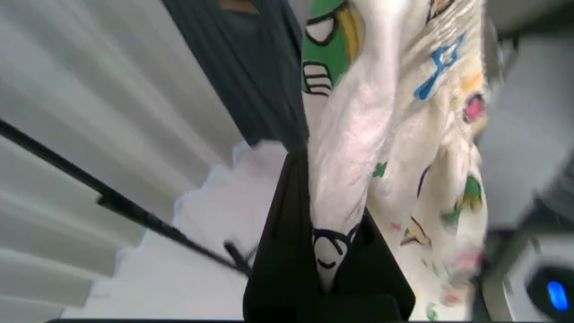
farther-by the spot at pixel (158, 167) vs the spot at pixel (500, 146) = 217 mm
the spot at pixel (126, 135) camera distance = 1162 mm
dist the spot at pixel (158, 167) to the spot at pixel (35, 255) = 555 mm
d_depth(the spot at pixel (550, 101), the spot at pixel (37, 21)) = 328 mm
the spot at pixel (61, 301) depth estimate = 1275 mm
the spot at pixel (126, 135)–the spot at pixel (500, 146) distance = 1472 mm
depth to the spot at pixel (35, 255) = 1110 mm
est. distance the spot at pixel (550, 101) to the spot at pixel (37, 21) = 1808 mm
